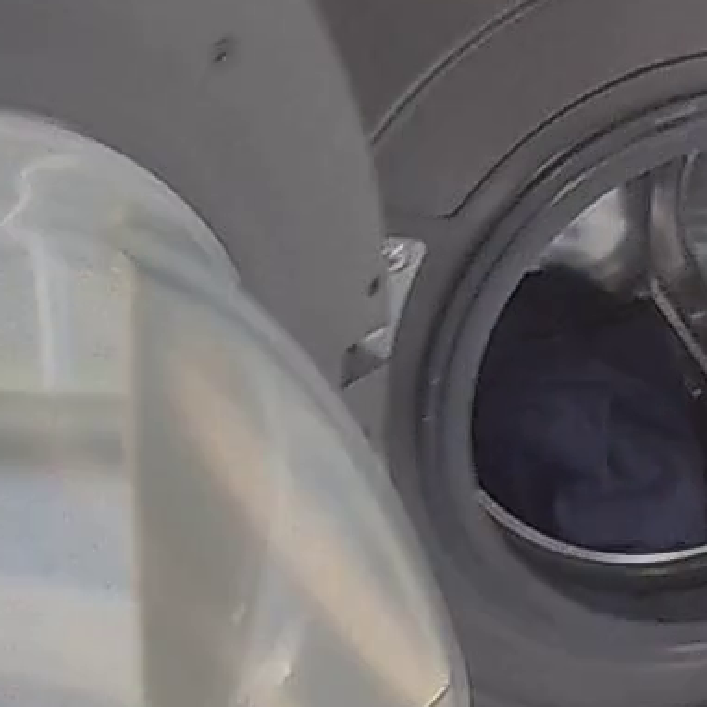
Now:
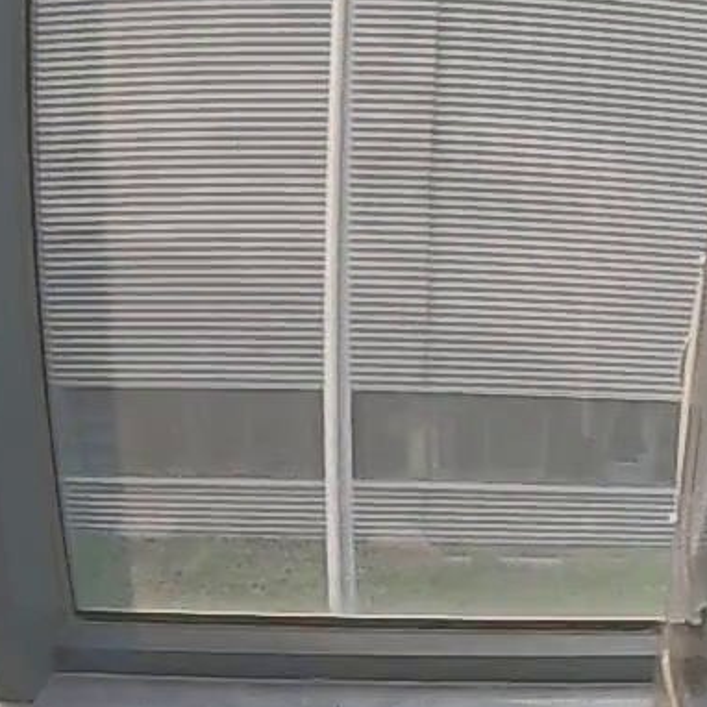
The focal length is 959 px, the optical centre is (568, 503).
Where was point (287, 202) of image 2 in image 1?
out of view
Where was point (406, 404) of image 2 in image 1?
out of view
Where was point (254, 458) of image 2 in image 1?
out of view
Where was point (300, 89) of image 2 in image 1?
out of view
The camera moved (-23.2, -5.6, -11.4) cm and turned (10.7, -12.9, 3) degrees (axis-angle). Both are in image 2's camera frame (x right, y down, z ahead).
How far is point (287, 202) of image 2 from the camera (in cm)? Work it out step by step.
In image 1: out of view, so can't triangulate
Depth ≈ 111.2 cm
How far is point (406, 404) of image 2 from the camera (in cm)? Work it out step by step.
In image 1: out of view, so can't triangulate
Depth ≈ 122.7 cm
